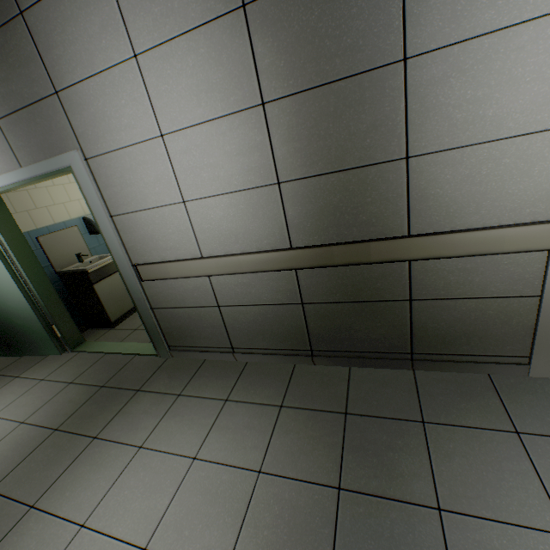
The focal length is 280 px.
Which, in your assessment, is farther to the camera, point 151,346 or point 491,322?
point 151,346

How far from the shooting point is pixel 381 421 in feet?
6.21

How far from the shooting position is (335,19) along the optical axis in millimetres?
1462

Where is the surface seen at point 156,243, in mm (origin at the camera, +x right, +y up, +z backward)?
(-1068, 283, -2484)

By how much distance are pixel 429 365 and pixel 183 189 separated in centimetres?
238

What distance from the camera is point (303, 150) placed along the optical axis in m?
1.79

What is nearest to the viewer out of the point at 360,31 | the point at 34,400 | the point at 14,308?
the point at 360,31

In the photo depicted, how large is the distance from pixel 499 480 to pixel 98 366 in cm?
375

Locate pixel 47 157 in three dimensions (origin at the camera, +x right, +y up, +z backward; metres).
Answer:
(-2.01, 1.04, -2.43)

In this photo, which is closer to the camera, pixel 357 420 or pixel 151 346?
pixel 357 420

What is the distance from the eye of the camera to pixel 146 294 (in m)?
2.81

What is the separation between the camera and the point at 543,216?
1560 mm

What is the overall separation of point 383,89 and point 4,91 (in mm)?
2970

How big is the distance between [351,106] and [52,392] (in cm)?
390

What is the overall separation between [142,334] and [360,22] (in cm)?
387

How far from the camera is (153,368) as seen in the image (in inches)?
118

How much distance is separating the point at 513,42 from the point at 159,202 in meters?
2.37

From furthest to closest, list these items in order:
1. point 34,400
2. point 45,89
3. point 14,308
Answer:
point 14,308 > point 34,400 > point 45,89

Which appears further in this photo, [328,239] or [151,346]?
[151,346]

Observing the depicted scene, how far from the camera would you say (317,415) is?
6.69 feet

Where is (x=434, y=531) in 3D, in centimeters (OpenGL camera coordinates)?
(77, -124, -133)

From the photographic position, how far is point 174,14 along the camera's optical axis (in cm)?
167

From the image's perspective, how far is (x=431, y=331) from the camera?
206cm
